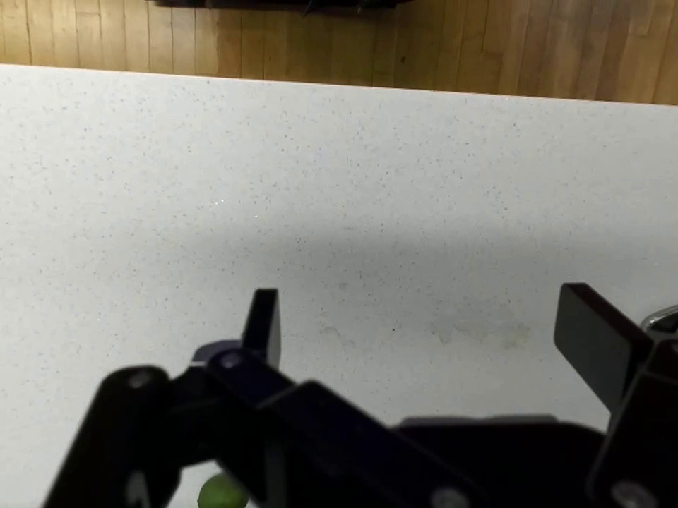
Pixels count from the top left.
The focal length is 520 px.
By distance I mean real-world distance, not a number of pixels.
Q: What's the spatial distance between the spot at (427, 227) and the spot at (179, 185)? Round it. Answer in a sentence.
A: The 3D distance between the spot at (427, 227) and the spot at (179, 185) comes to 29cm.
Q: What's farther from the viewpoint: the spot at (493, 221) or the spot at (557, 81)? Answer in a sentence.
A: From the camera's viewpoint, the farther of the spot at (493, 221) and the spot at (557, 81) is the spot at (557, 81).
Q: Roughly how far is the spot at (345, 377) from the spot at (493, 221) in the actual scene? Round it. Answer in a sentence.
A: The Euclidean distance from the spot at (345, 377) to the spot at (493, 221) measures 27cm.
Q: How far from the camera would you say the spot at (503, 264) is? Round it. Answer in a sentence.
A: From the viewpoint of this photo, the spot at (503, 264) is 65cm away.
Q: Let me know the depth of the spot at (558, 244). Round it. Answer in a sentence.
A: From where the picture was taken, the spot at (558, 244) is about 65cm away.
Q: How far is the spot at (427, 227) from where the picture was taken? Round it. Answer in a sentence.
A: The camera sees the spot at (427, 227) at a depth of 62cm.
